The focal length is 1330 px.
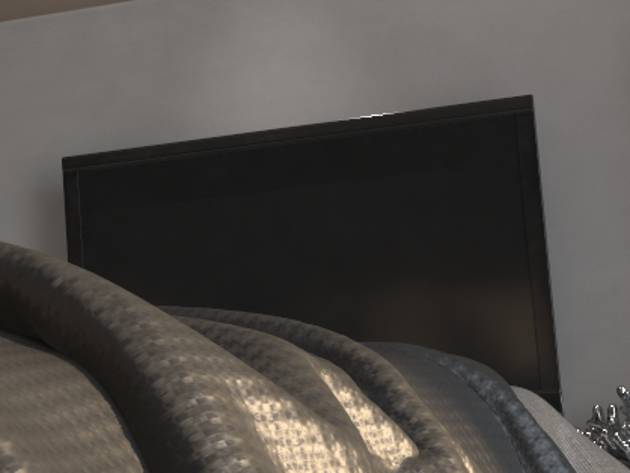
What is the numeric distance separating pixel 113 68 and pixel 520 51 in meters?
0.99

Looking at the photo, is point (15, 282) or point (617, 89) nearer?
point (15, 282)

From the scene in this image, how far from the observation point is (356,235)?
114 inches

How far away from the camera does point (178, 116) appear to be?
10.5 feet

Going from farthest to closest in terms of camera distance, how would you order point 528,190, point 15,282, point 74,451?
point 528,190 > point 15,282 > point 74,451

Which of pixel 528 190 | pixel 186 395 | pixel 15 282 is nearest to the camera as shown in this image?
pixel 186 395

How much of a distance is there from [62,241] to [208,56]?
0.57 metres

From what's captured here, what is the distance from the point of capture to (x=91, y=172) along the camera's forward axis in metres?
3.09

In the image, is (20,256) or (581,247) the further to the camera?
(581,247)

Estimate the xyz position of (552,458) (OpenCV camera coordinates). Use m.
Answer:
(0.14, 0.13, 0.75)

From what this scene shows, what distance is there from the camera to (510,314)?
278cm

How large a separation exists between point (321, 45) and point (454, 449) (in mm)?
2568

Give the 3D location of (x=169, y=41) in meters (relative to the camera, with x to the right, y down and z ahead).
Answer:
(-0.35, -0.47, 3.22)

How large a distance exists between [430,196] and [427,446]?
228 cm

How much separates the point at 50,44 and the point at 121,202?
0.51 m

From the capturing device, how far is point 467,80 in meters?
3.01

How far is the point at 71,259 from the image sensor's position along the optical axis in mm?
3072

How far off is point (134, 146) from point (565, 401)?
119cm

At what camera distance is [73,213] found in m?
3.08

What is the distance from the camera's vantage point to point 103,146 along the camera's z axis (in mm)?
3238

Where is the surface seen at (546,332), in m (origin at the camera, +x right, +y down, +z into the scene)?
(0.48, 0.20, 2.75)

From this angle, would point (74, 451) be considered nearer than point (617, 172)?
Yes

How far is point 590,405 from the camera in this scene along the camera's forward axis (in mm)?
2851
